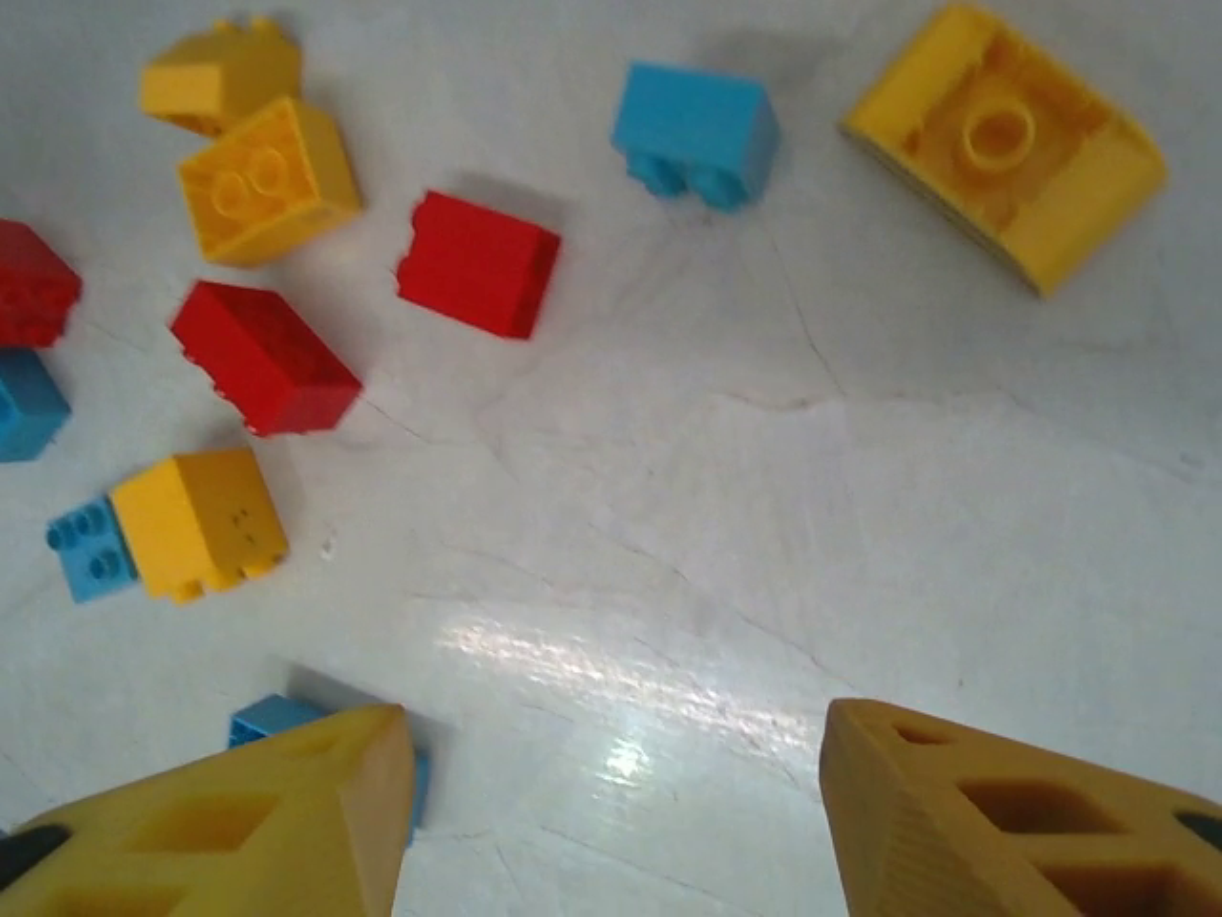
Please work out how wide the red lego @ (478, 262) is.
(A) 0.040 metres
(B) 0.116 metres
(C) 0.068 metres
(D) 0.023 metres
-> (A) 0.040 metres
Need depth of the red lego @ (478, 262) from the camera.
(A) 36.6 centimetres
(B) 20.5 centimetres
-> (B) 20.5 centimetres
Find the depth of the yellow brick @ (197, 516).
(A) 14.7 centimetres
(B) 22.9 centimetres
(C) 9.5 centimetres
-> (B) 22.9 centimetres
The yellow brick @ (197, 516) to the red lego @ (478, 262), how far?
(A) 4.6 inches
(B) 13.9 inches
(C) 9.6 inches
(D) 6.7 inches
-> (A) 4.6 inches
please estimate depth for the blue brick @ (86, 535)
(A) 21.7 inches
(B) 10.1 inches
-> (B) 10.1 inches
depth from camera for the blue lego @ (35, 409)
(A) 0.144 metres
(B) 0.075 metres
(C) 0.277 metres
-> (C) 0.277 metres
